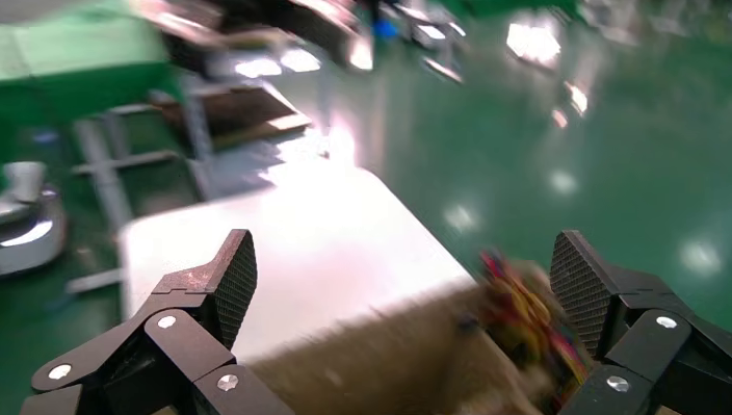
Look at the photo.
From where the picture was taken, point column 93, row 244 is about 186cm away.
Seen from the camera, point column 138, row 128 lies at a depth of 277cm.
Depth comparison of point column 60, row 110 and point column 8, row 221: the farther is point column 8, row 221.
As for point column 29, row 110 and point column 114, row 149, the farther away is point column 114, row 149.
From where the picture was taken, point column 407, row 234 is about 91cm away.
